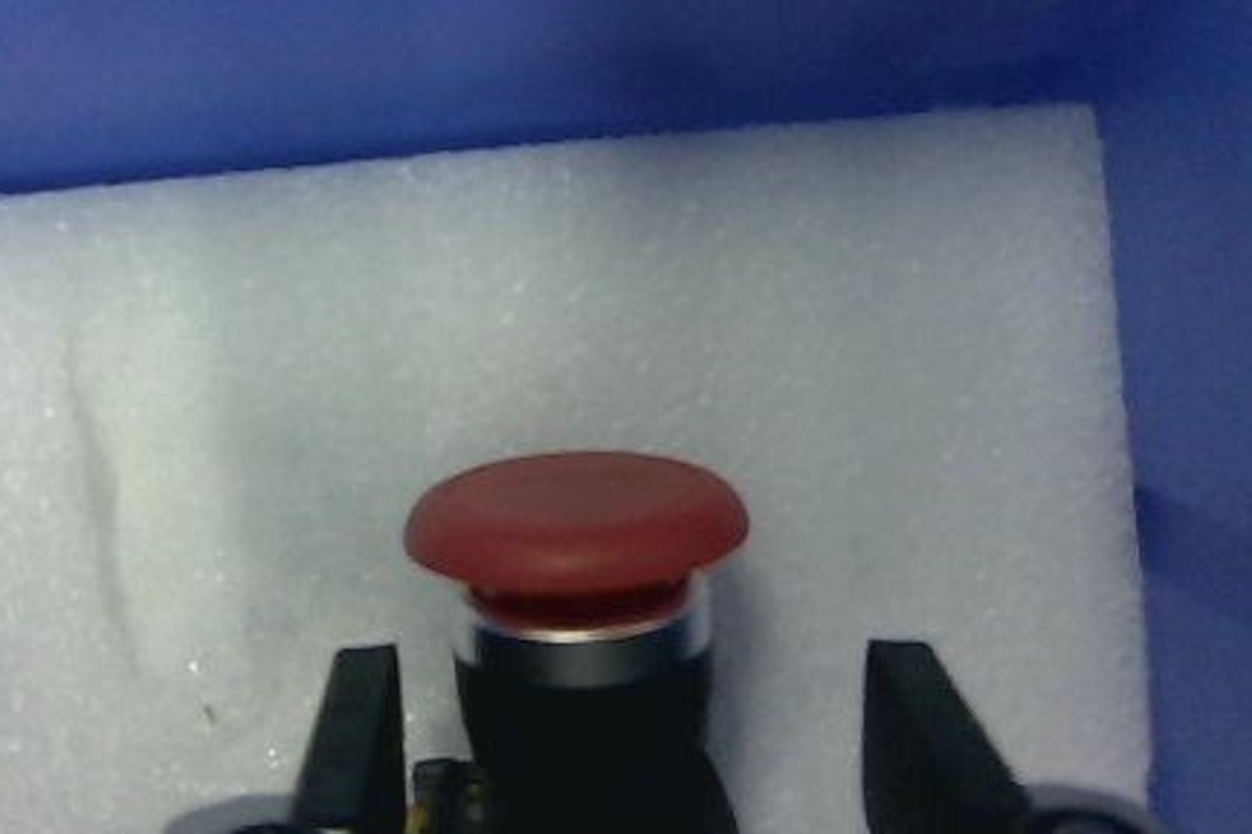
**Question:** Determine the length of the red mushroom-capped push-button. Reply in plain English.
**Answer:** Somewhere around 37 millimetres.

**Question:** What's the camera depth reading for the red mushroom-capped push-button? Reply in plain English.
**Answer:** Looks like 138 millimetres.

